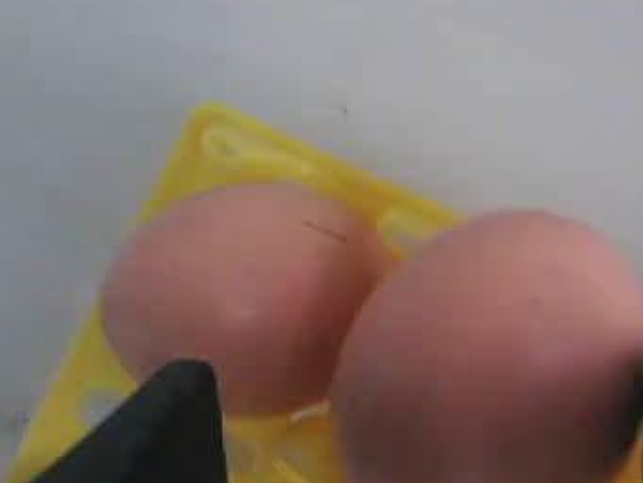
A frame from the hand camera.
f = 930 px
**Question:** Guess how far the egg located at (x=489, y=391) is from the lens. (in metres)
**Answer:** About 0.115 m

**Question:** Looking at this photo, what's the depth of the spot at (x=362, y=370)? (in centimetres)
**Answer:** About 12.6 cm

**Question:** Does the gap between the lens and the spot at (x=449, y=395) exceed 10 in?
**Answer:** No

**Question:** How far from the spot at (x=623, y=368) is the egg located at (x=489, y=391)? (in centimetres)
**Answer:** About 1.8 cm

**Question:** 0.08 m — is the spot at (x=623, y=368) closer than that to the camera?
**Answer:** No

